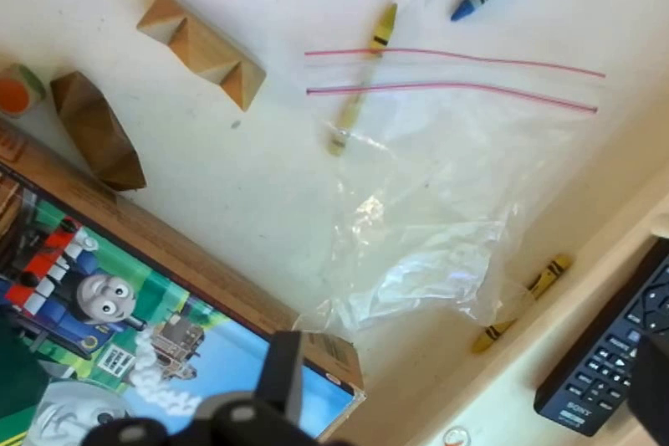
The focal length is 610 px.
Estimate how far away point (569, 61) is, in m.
0.353
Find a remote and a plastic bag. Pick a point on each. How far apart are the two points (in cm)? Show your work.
Remote: at (658, 303), depth ≈ 32.9 cm
Plastic bag: at (465, 130), depth ≈ 36.1 cm
Offset across the image ≈ 14.1 cm
Depth offset = 36.1 - 32.9 = 3.2 cm
Straight-line distance = √(offset across the image² + depth offset²) = √(14.1² + 3.2²) = 14.5 cm
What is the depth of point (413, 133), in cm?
35.7
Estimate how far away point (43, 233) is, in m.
0.286
